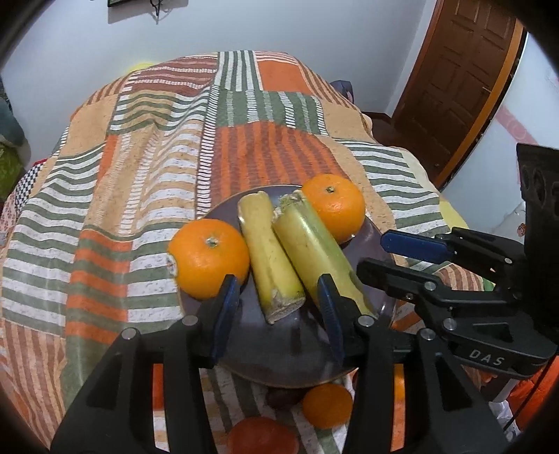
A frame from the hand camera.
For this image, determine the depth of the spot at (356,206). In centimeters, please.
17.7 cm
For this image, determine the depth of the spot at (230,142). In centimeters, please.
27.4 cm
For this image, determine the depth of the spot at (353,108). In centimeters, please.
44.0 cm
